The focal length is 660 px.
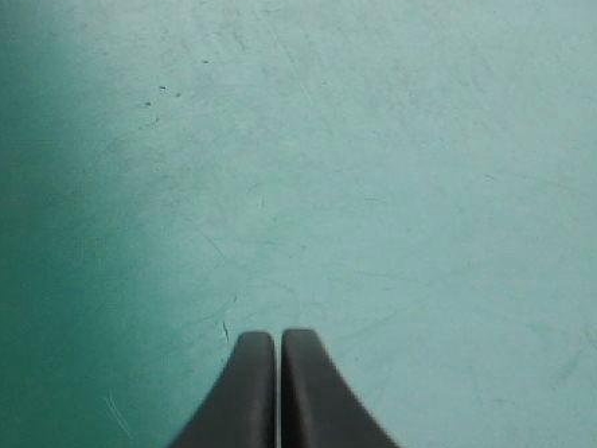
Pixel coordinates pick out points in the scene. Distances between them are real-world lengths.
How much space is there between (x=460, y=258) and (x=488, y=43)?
0.141m

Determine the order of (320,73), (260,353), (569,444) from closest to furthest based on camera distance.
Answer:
(260,353) → (569,444) → (320,73)

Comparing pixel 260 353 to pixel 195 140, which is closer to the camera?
pixel 260 353

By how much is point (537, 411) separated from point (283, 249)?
4.96 inches

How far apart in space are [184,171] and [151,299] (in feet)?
0.234

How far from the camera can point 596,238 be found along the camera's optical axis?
0.315 m

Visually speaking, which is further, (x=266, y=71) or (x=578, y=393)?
(x=266, y=71)

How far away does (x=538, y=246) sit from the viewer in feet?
1.026

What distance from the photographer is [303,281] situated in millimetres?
304

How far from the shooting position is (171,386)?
28.0 centimetres

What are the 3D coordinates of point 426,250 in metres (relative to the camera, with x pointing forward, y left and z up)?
(0.312, -0.059, -0.012)

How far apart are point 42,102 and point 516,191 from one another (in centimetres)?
25.3

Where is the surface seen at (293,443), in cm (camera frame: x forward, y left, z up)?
(9.3, 0.1, -3.0)

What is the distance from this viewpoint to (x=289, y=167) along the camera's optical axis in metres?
0.337

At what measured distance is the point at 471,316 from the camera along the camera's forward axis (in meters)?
0.295

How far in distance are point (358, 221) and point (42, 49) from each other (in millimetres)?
212

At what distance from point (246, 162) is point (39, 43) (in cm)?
15.1

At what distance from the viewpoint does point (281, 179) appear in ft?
1.093

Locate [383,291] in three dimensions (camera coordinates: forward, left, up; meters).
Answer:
(0.301, -0.038, -0.030)

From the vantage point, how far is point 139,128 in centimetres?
35.0

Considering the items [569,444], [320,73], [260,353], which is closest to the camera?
[260,353]

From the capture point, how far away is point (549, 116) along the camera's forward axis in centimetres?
35.2

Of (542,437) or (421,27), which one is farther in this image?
(421,27)
